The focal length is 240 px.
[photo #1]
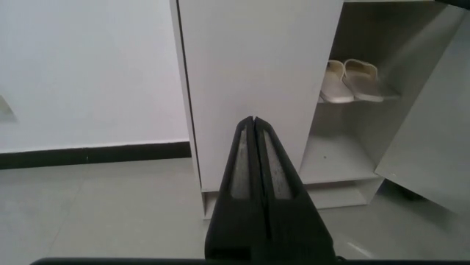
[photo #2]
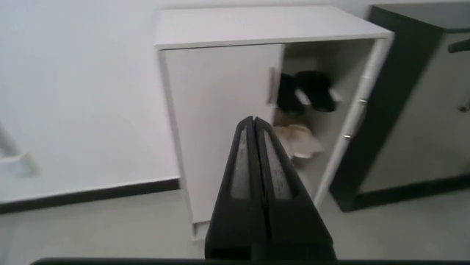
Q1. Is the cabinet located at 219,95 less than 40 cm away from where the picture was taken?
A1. nope

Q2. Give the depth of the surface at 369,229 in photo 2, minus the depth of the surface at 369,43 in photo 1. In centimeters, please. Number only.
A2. 35.8

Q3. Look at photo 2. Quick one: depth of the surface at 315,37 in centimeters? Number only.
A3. 51.0

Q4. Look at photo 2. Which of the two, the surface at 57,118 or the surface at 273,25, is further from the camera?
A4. surface at 57,118

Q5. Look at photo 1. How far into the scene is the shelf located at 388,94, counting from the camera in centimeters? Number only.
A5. 58.6

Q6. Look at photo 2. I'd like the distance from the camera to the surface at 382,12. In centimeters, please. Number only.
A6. 74.6

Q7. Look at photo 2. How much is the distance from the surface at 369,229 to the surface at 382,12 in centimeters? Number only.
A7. 85.7

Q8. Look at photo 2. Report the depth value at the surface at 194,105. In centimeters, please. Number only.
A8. 54.0

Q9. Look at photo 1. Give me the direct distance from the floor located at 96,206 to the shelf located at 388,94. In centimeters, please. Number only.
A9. 88.6

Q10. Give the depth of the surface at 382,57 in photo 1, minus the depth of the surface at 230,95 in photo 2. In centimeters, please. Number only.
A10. 8.8

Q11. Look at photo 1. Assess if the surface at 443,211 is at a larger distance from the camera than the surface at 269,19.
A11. yep

